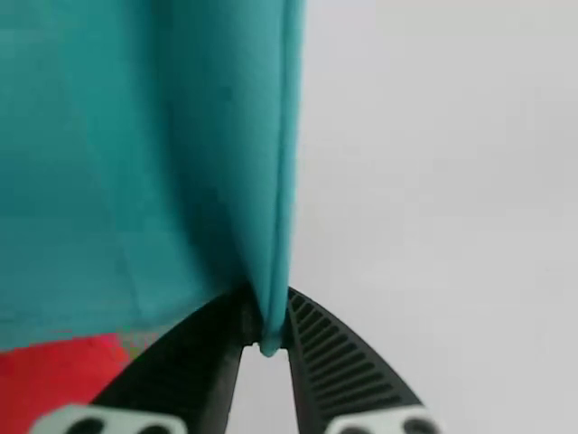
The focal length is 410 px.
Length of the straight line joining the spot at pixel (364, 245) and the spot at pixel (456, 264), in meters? 0.120
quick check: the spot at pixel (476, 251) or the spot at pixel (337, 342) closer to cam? spot at pixel (337, 342)
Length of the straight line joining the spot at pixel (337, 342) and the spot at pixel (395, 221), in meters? 0.418
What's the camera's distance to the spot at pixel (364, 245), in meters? 0.506
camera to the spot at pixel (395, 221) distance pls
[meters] 0.504
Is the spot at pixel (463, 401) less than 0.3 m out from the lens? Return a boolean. false
